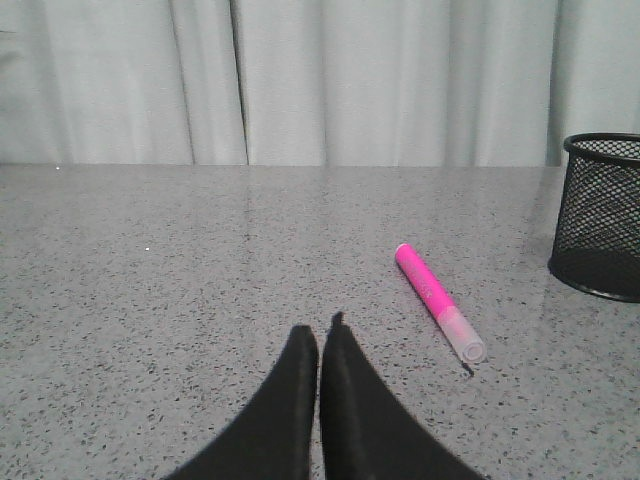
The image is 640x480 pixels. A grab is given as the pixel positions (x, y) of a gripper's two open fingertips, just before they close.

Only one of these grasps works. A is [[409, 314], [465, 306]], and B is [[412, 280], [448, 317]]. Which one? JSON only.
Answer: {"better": "A", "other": "too_narrow"}

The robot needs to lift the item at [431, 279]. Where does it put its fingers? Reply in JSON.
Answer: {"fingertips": [[403, 301], [456, 296]]}

